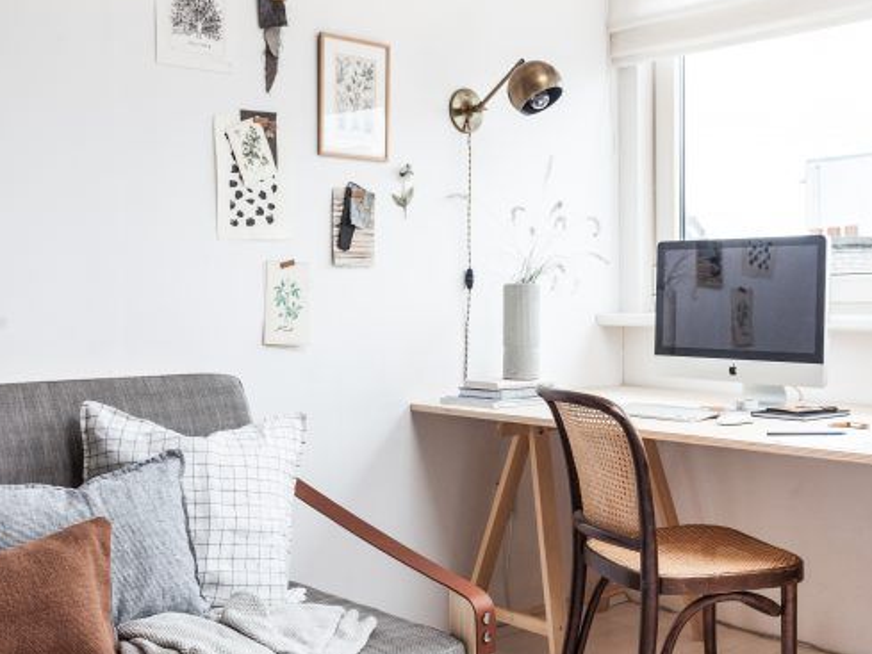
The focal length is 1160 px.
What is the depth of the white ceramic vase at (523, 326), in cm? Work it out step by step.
Opposite edges: (521, 282), (521, 382)
Real size ≈ 29.3 cm
Apparent size = 382 − 282 = 100 px
Distance from the camera = focal length × real size / apparent size = 1160 × 29.3 / 100 = 339.9 cm
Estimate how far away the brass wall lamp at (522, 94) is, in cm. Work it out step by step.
Opposite edges: (451, 125), (559, 73)
Real size ≈ 33.0 cm
Apparent size = √((559 − 451)² + (125 − 73)²) = 120 px
Distance from the camera = focal length × real size / apparent size = 1160 × 33.0 / 120 = 319.0 cm
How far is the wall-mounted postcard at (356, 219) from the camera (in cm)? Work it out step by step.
Opposite edges: (353, 183), (353, 267)
Real size ≈ 23.1 cm
Apparent size = 267 − 183 = 84 px
Distance from the camera = focal length × real size / apparent size = 1160 × 23.1 / 84 = 319.0 cm
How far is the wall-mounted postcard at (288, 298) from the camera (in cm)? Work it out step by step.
Opposite edges: (288, 259), (283, 348)
Real size ≈ 23.3 cm
Apparent size = √((288 − 283)² + (348 − 259)²) = 89 px
Distance from the camera = focal length × real size / apparent size = 1160 × 23.3 / 89 = 303.7 cm
